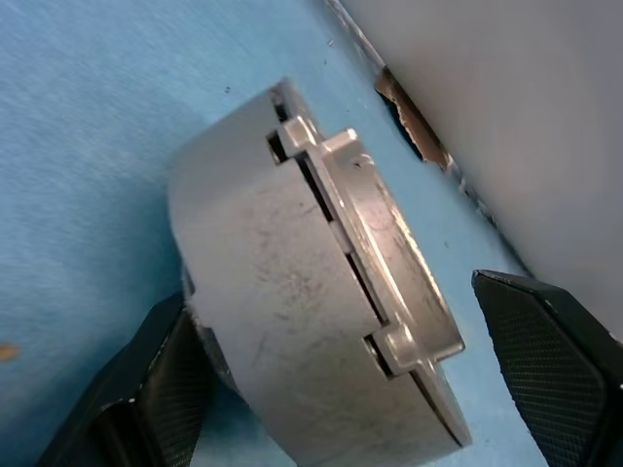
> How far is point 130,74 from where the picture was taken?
0.120 m
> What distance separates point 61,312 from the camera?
0.078 m
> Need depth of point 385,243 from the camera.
0.074 m
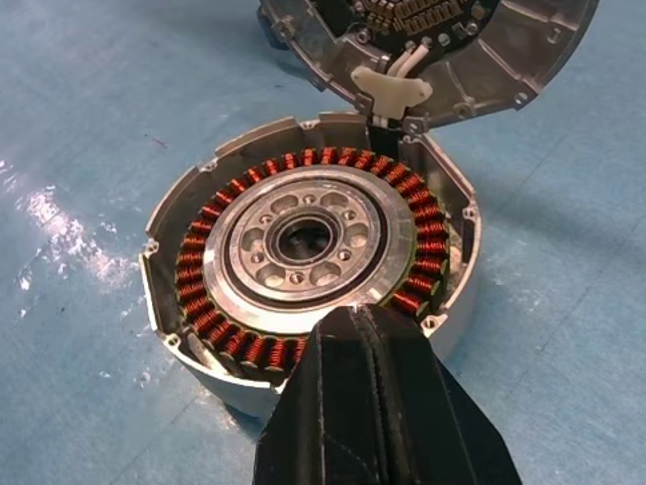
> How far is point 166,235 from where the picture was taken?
0.164 m
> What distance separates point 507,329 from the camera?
0.155 m
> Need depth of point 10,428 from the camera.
0.169 m
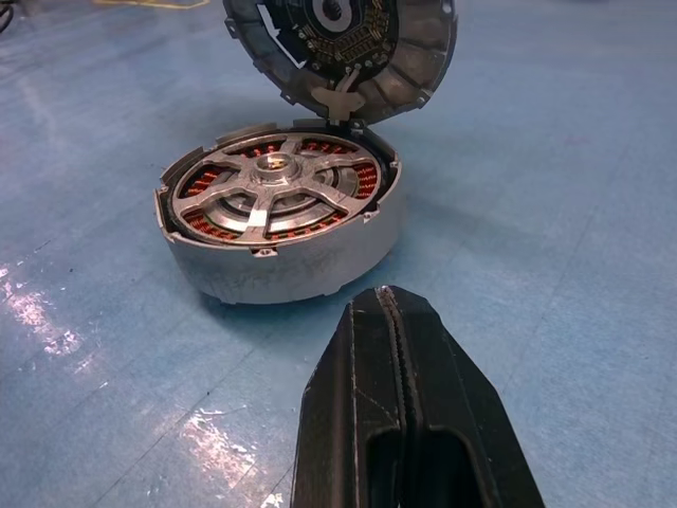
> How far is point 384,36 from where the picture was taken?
0.165 m
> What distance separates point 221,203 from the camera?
0.163 m
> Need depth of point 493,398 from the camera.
0.066 m
